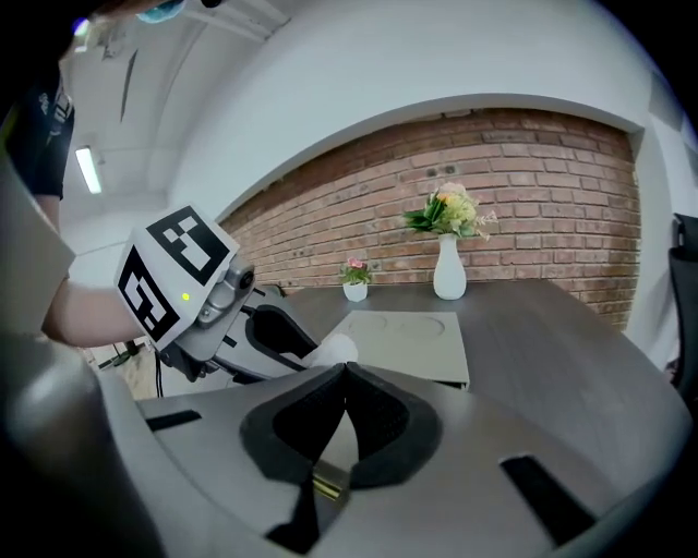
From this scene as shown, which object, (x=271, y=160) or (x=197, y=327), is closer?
(x=197, y=327)

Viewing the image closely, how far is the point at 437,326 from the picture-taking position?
27.6 cm

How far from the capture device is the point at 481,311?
36.3 centimetres

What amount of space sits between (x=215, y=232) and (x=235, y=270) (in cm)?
3.9

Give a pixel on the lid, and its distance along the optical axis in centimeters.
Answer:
(410, 338), 26.1 centimeters

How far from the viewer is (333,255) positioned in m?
0.84

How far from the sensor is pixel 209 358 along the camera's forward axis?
0.08m

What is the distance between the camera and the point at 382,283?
758 millimetres

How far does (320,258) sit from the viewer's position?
883 mm

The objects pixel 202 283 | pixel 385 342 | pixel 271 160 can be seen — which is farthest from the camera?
pixel 271 160

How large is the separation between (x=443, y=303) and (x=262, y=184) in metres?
1.08

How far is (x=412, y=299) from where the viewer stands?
53.7 centimetres

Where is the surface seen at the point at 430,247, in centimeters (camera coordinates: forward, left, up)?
(61.8, -32.6, 13.0)

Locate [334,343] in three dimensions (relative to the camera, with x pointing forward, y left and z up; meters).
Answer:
(0.139, 0.013, -0.056)

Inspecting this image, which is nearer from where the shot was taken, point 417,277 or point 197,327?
point 197,327

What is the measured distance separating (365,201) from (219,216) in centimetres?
119.9

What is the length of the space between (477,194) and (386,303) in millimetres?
532

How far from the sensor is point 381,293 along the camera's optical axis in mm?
650
